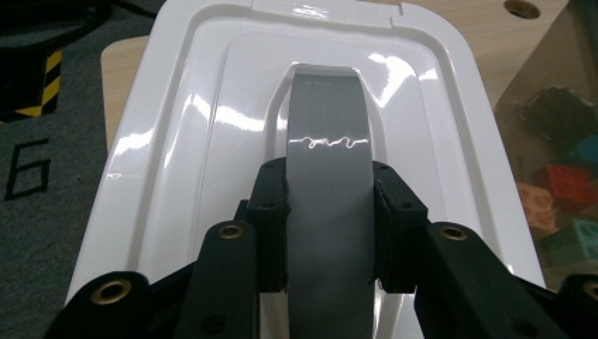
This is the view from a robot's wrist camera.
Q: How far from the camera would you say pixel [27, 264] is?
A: 798 millimeters
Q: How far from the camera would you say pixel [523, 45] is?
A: 388 millimeters
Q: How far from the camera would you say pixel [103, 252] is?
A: 95 millimeters
